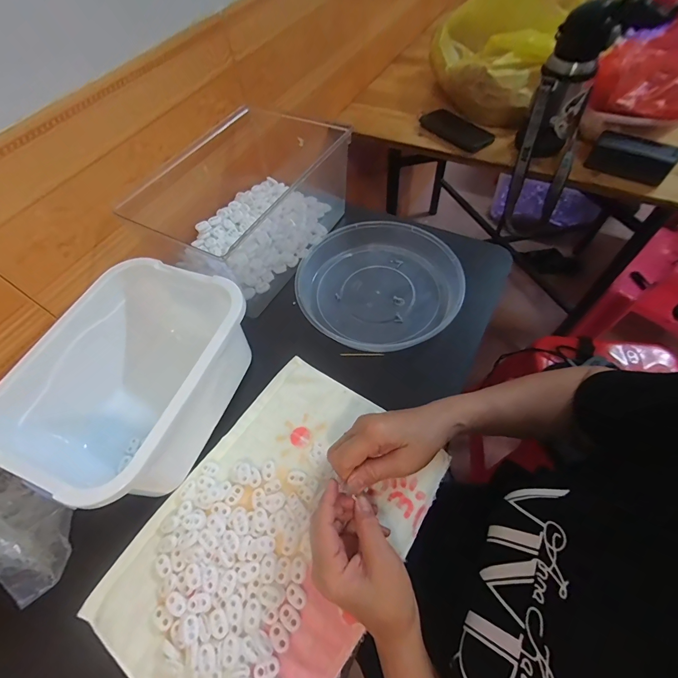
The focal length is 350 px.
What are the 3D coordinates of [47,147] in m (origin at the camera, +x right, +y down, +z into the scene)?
(-0.325, -0.214, 0.385)

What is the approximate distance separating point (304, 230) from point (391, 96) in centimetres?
60.9

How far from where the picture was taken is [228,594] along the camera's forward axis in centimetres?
32.8

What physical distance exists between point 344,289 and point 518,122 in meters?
0.573

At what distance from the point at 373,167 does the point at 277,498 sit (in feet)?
3.274

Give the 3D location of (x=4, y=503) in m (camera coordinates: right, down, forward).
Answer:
(-0.330, 0.162, 0.340)

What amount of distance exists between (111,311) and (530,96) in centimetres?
88.1

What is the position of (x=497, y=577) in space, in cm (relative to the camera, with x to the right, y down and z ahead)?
(13.3, 20.1, 29.0)

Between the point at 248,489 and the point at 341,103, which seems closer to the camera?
the point at 248,489

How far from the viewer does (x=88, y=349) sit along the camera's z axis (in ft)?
1.371

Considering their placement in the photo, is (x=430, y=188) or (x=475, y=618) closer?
(x=475, y=618)

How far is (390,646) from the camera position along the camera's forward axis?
0.916 ft

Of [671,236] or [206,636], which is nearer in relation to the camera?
[206,636]

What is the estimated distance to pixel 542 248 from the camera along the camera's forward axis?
1.575 meters

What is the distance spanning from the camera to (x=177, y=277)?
42.0 centimetres

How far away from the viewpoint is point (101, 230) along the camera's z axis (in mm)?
464

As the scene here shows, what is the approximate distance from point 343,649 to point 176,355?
1.334ft

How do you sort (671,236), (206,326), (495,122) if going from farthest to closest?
(671,236) > (495,122) > (206,326)

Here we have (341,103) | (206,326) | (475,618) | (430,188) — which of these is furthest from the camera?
(430,188)

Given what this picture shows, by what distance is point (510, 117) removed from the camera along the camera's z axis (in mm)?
742

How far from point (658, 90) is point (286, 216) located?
0.742 meters

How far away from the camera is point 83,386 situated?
0.417 metres

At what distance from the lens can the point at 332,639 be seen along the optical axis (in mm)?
313
